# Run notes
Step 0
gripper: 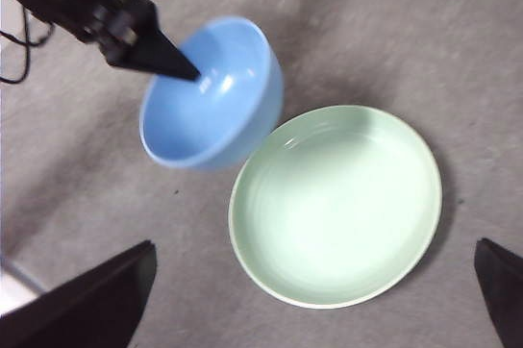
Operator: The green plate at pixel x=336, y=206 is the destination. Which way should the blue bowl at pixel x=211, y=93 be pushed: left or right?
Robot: right
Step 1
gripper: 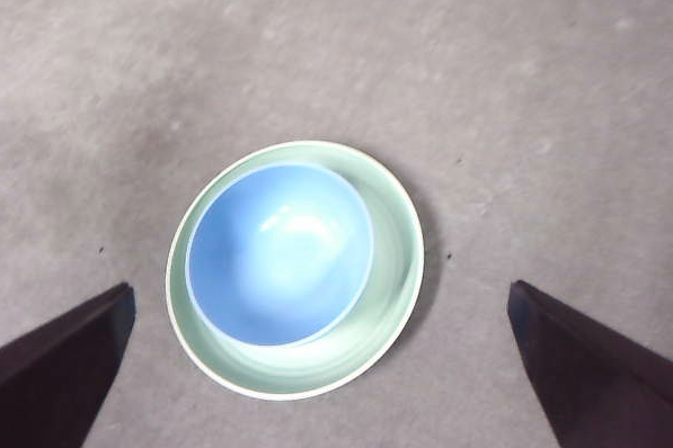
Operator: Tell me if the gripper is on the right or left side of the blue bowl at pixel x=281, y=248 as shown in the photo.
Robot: right
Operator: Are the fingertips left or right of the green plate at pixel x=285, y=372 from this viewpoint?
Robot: right
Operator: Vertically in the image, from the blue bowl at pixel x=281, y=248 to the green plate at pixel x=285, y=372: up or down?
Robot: down
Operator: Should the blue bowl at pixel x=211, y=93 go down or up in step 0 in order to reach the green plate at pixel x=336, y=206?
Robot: down
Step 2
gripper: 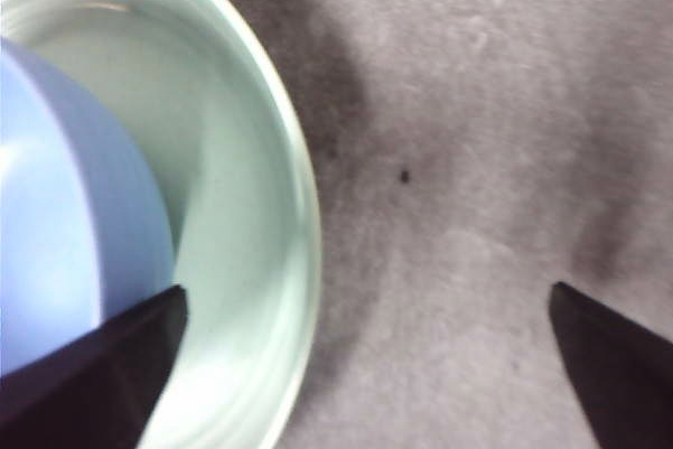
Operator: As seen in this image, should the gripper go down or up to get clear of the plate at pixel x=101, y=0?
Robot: down
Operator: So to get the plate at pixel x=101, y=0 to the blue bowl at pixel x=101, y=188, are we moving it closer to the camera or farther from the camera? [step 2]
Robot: closer
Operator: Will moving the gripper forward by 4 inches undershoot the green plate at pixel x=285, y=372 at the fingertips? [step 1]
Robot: yes
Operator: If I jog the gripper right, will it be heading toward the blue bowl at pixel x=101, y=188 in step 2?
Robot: no
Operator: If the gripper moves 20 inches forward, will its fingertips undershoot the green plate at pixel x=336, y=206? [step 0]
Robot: no
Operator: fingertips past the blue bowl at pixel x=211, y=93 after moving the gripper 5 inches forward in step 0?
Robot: no
